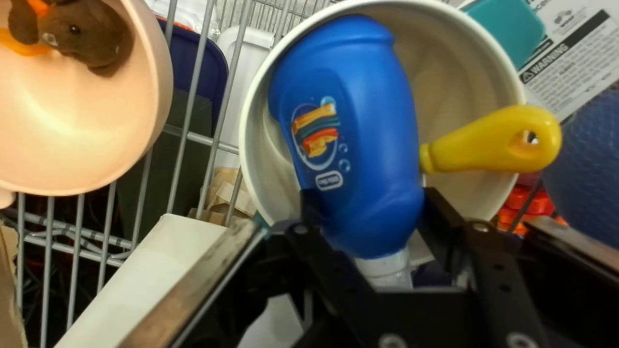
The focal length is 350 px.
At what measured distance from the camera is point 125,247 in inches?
10.78

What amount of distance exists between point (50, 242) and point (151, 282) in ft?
0.42

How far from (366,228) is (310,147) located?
4.2cm

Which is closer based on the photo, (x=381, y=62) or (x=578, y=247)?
(x=578, y=247)

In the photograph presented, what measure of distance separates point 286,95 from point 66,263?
23.3cm

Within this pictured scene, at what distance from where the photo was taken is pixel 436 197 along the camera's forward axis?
15.3 centimetres

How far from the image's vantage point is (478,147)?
0.15 meters

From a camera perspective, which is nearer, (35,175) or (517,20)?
(517,20)

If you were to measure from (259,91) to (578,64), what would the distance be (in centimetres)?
15.1

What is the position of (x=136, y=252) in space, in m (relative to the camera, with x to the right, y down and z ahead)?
(-0.097, 0.044, 0.200)

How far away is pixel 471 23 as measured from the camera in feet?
0.46

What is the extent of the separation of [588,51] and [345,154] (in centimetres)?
12.8

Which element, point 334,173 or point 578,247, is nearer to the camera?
point 578,247

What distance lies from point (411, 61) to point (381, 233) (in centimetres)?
8.8

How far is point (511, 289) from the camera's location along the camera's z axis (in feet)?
0.29

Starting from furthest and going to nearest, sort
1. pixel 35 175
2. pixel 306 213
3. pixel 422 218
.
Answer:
pixel 35 175, pixel 422 218, pixel 306 213

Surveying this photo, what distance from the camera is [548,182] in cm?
18.9

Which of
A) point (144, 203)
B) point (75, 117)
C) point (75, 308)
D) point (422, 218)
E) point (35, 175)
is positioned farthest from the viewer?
point (75, 308)

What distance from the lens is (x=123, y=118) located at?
209 millimetres

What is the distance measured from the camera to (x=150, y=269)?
0.19 metres

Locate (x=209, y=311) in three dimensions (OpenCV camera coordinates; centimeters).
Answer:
(-2.4, 3.3, 8.6)

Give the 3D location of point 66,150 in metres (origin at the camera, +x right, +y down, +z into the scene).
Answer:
(-0.140, -0.014, 0.206)

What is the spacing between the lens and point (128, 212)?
0.26m
